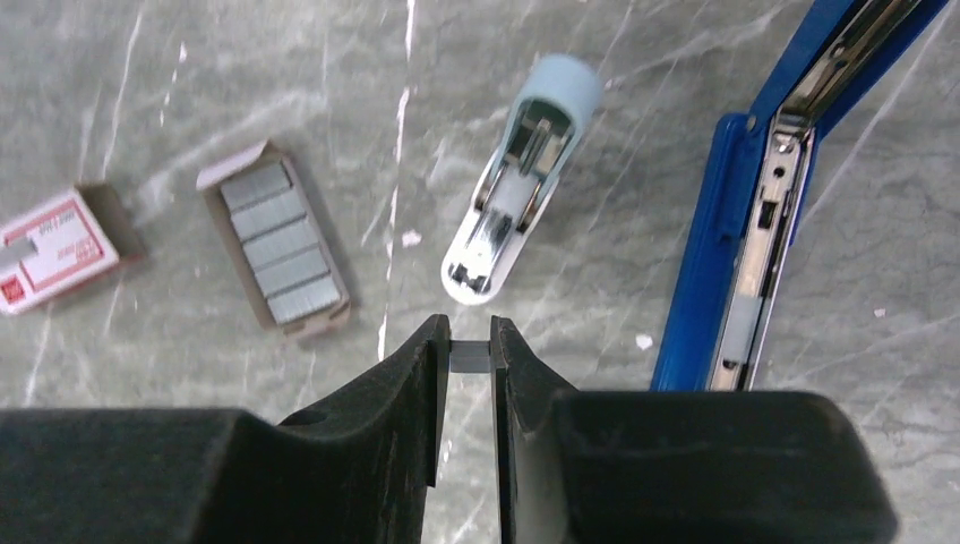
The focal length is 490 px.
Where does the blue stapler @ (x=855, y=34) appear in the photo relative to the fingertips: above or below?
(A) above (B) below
A
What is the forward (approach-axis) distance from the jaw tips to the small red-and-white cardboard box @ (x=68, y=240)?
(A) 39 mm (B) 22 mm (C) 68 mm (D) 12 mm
C
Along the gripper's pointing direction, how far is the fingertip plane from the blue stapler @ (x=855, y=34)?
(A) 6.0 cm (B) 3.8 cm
A
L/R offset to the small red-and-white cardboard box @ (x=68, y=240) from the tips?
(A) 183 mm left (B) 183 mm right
A
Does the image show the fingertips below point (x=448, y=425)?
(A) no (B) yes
A
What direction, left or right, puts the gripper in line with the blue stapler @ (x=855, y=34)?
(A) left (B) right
B
